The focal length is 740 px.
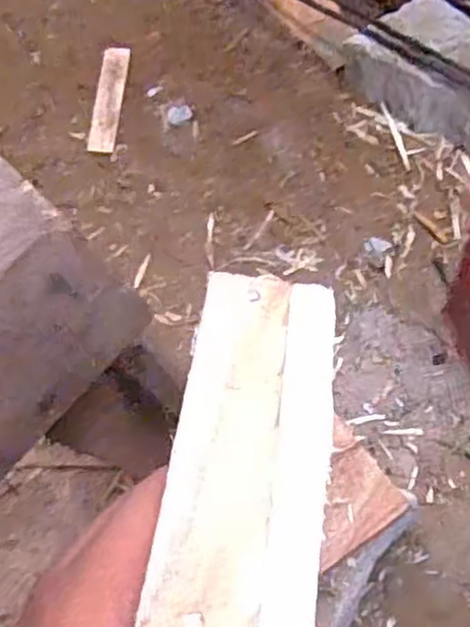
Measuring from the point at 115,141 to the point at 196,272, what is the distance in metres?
0.208

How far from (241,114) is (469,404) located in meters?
0.445

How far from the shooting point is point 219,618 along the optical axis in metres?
0.157

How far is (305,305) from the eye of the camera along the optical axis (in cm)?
22.2

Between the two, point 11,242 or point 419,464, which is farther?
point 419,464

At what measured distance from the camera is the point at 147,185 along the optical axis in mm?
874

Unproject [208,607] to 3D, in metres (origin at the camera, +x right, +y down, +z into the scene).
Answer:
(-0.006, 0.064, 0.158)

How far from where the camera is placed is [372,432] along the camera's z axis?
0.722m

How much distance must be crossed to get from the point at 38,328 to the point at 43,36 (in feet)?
2.599

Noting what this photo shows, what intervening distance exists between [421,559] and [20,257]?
1.740ft

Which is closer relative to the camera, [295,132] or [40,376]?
[40,376]

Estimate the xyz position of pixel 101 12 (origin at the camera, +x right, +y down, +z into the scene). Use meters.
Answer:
(-0.172, -0.390, 0.985)

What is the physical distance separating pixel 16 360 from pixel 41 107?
0.704 metres

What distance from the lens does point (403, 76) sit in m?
0.842

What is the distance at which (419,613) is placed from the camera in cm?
64.0

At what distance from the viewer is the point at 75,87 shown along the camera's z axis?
0.942 meters

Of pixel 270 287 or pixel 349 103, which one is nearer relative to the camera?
pixel 270 287

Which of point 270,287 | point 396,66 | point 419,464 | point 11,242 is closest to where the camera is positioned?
point 270,287

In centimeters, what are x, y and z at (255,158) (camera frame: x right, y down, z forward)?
(2.5, -18.7, 89.4)

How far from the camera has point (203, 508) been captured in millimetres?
174

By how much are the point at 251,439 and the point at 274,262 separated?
652mm

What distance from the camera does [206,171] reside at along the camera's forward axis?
0.879 meters

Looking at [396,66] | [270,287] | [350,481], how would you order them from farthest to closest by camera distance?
[396,66] > [350,481] > [270,287]
